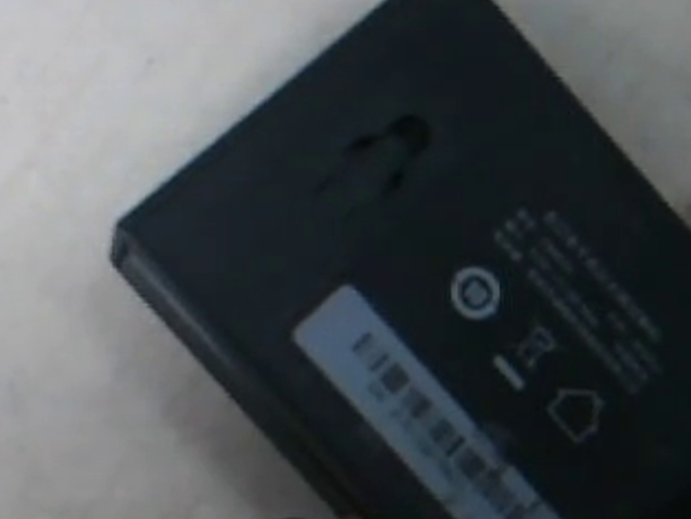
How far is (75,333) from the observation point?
14.4 cm

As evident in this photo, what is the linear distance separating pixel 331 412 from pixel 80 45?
6.7cm

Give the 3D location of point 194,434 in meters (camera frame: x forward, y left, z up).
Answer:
(0.145, 0.020, -0.024)

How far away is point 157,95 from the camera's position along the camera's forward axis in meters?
0.152

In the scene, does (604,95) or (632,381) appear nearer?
(632,381)

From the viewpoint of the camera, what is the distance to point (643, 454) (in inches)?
5.07

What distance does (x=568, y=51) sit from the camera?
0.170 meters

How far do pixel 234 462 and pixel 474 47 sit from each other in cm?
6.3

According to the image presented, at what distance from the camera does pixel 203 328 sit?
0.391 ft

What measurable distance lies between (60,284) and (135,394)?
0.059 feet

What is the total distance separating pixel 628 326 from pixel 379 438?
34mm

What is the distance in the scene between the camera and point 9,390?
140mm

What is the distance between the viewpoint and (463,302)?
0.126 m

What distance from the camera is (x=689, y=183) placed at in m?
0.171

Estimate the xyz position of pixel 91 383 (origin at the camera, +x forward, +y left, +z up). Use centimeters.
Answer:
(14.3, 3.4, -1.7)

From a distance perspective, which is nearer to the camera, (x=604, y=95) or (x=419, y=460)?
(x=419, y=460)

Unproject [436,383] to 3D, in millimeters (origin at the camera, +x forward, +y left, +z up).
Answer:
(124, -10, -14)

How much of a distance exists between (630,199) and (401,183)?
29 mm

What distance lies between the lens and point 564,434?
0.126 meters

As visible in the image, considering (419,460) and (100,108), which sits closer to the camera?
(419,460)

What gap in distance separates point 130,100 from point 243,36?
0.019 m
